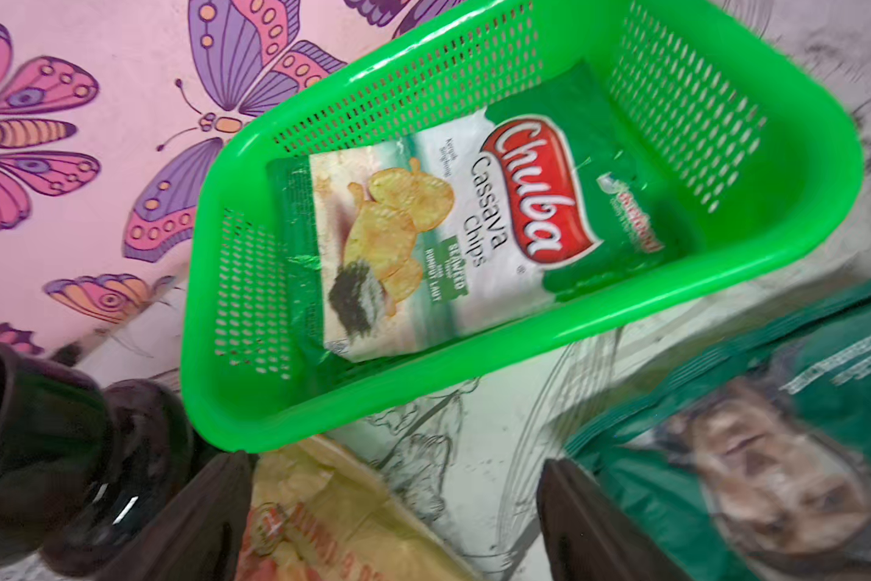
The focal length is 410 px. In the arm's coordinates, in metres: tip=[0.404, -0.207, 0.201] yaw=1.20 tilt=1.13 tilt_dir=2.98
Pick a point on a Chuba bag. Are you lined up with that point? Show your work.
Chuba bag: pixel (467, 230)
Where the gripper would land if lowered straight down: (528, 522)
Offset right in the image ≈ -0.006 m
Offset up in the image ≈ 0.170 m
Image right, in the arm's axes = (cos(yaw), sin(yaw)) = (cos(1.20), sin(1.20)) = (0.362, 0.932)
Image up, in the arm's axes = (-sin(yaw), cos(yaw)) = (-0.932, 0.362)
Move = offset right * image right + offset up * image up = -0.006 * (0.362, 0.932) + 0.170 * (-0.932, 0.362) = (-0.161, 0.056) m
New position = tip + move = (0.404, -0.207) + (-0.161, 0.056) = (0.243, -0.151) m
Distance to move = sqrt((-0.161)^2 + 0.056^2) = 0.170 m
Lined up (within 0.02 m)? 0.170 >= 0.02, so no
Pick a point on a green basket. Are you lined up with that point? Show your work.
Green basket: pixel (818, 191)
Where the gripper would land if lowered straight down: (528, 522)
Offset right in the image ≈ 0.152 m
Offset up in the image ≈ 0.100 m
Image right, in the arm's axes = (cos(yaw), sin(yaw)) = (cos(1.20), sin(1.20)) = (0.362, 0.932)
Image up, in the arm's axes = (-sin(yaw), cos(yaw)) = (-0.932, 0.362)
Move = offset right * image right + offset up * image up = 0.152 * (0.362, 0.932) + 0.100 * (-0.932, 0.362) = (-0.038, 0.178) m
New position = tip + move = (0.404, -0.207) + (-0.038, 0.178) = (0.366, -0.029) m
Distance to move = sqrt((-0.038)^2 + 0.178^2) = 0.182 m
Lined up (within 0.02 m)? 0.182 >= 0.02, so no
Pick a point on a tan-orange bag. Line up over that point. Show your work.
Tan-orange bag: pixel (336, 541)
Where the gripper would land if lowered straight down: (528, 522)
Offset right in the image ≈ -0.113 m
Offset up in the image ≈ -0.007 m
Image right, in the arm's axes = (cos(yaw), sin(yaw)) = (cos(1.20), sin(1.20)) = (0.362, 0.932)
Image up, in the arm's axes = (-sin(yaw), cos(yaw)) = (-0.932, 0.362)
Move = offset right * image right + offset up * image up = -0.113 * (0.362, 0.932) + (-0.007) * (-0.932, 0.362) = (-0.034, -0.108) m
New position = tip + move = (0.404, -0.207) + (-0.034, -0.108) = (0.370, -0.315) m
Distance to move = sqrt((-0.034)^2 + (-0.108)^2) = 0.113 m
Lined up before moving (within 0.02 m)? 0.113 >= 0.02, so no
